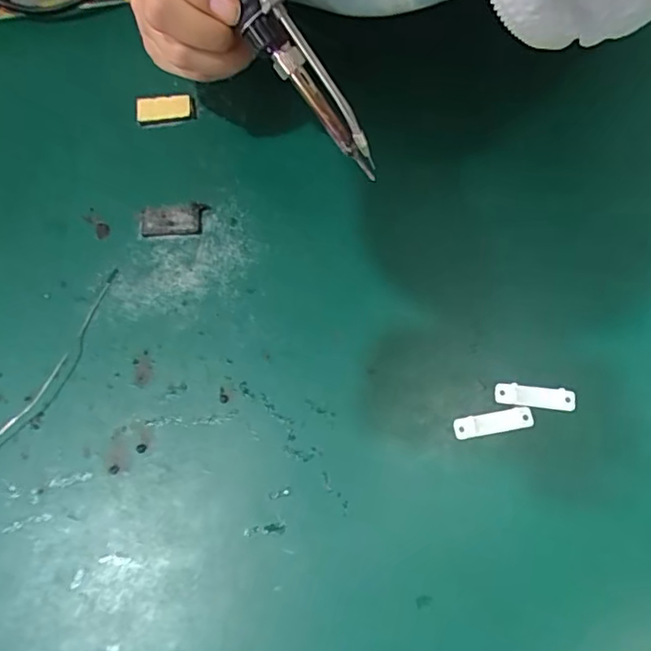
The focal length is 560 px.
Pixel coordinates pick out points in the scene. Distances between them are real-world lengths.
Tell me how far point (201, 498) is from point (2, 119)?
0.243m

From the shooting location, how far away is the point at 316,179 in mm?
307

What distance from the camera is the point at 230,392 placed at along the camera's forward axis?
0.273 meters

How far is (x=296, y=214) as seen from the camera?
0.302m

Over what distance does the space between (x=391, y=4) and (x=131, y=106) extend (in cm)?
15.4

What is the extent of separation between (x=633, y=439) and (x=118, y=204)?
28.8cm

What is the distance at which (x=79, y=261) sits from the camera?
0.295 m

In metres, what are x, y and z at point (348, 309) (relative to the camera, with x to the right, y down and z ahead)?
(0.012, -0.008, 0.281)

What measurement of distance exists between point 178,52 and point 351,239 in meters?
0.118

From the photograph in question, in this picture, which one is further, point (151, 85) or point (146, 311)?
point (151, 85)

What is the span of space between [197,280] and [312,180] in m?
0.083

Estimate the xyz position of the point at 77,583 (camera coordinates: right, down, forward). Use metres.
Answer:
(-0.110, 0.114, 0.248)

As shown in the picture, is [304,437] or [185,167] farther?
[185,167]

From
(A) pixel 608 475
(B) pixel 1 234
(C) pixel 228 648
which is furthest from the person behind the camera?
(B) pixel 1 234

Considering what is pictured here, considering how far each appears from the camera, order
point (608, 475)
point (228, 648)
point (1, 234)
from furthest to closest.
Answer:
point (1, 234) → point (608, 475) → point (228, 648)

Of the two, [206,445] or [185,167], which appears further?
[185,167]

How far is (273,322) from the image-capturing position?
0.284 meters

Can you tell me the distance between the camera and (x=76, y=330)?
0.926 feet

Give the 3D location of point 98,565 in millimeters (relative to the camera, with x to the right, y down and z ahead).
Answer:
(-101, 107, 249)

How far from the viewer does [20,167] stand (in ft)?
1.030

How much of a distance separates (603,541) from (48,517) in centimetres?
25.3

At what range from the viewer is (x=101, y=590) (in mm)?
247

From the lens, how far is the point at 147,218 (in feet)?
0.983
